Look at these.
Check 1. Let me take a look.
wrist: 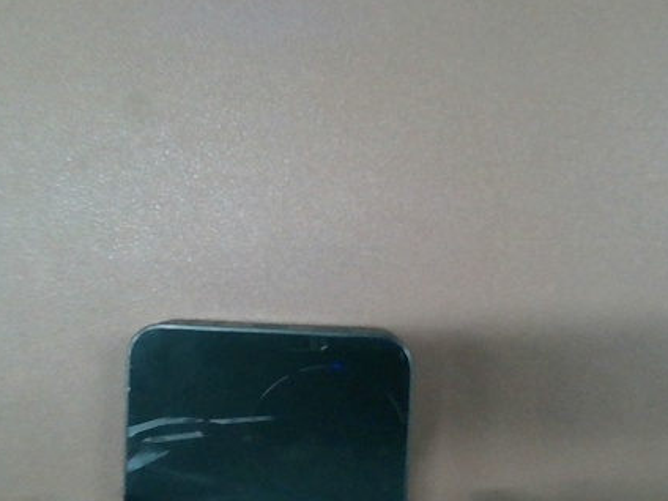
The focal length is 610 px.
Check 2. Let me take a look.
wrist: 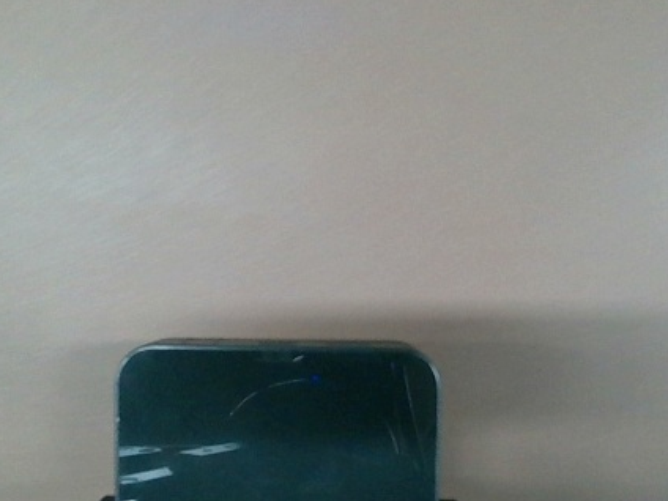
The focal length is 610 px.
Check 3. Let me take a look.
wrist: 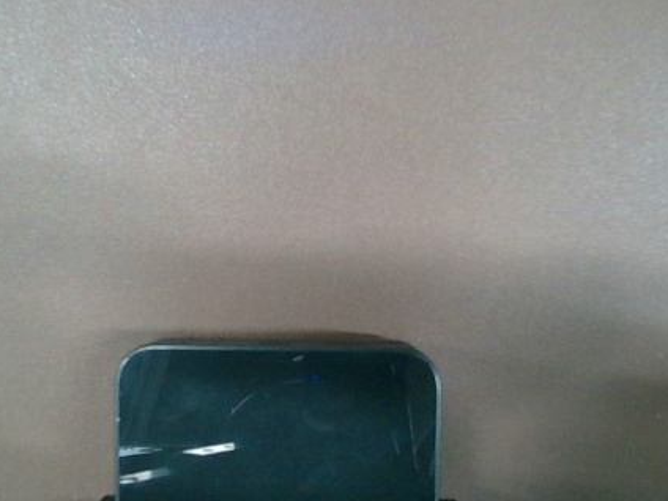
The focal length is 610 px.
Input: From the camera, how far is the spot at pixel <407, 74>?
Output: 147 millimeters
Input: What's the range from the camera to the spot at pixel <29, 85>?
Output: 143 millimeters
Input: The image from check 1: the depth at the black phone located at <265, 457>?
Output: 152 millimeters
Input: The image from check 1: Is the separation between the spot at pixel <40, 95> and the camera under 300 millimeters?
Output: yes
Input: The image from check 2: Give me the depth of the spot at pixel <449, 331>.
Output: 178 millimeters
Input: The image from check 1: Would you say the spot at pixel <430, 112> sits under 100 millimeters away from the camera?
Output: no
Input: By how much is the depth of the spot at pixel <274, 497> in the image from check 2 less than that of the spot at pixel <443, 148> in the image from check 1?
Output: 38 millimeters
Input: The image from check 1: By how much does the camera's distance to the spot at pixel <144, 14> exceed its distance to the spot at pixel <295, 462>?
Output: 24 millimeters
